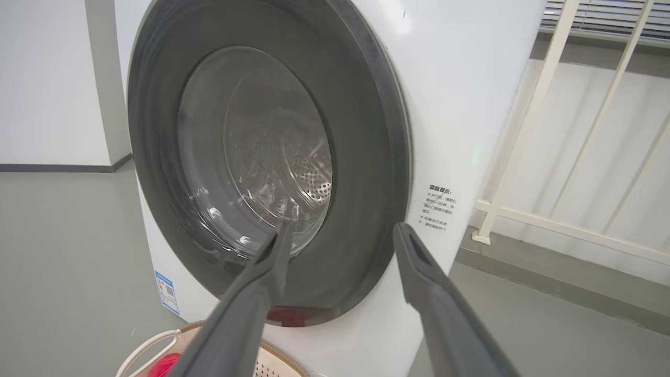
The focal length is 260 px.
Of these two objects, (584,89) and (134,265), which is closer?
(134,265)

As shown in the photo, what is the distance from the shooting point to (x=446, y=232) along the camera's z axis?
28.0cm

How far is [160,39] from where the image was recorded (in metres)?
0.342

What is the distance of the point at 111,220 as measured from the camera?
1044 millimetres

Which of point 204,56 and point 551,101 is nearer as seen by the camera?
point 204,56

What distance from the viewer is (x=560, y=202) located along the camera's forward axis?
985 mm

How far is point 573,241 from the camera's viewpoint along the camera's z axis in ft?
3.695

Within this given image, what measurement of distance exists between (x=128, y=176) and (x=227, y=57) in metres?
1.546

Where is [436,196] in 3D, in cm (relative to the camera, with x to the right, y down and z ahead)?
(10.9, -1.4, 27.3)

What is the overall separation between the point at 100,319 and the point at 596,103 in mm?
1778

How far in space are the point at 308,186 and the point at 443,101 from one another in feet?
0.663

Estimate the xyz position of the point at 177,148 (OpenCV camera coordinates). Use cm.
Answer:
(-26.6, -10.4, 44.0)

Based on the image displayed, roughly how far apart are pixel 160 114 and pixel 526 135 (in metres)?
1.161

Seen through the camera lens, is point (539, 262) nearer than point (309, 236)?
No

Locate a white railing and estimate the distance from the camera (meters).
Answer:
(530, 104), 0.931 meters

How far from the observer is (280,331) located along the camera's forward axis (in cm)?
46.5

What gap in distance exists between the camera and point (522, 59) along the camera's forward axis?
20.7 centimetres

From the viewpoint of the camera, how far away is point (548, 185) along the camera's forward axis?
1099 millimetres
